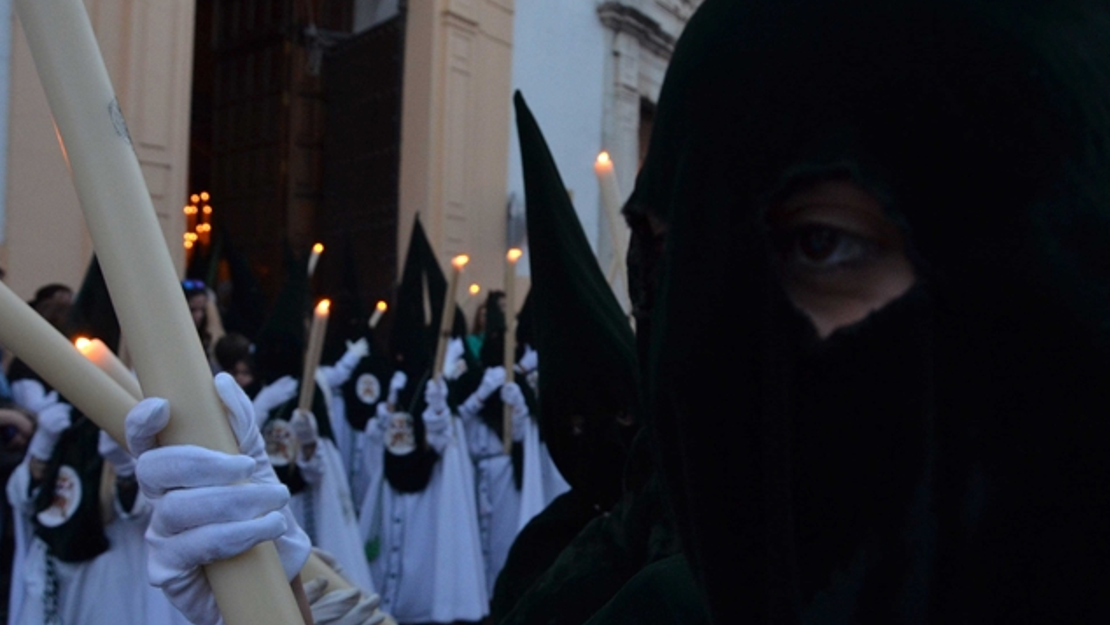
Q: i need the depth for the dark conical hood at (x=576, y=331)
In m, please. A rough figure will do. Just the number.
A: 2.9
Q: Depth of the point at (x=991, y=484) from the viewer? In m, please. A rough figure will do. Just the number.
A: 1.5
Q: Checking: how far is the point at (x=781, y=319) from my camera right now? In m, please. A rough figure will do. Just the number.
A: 1.6
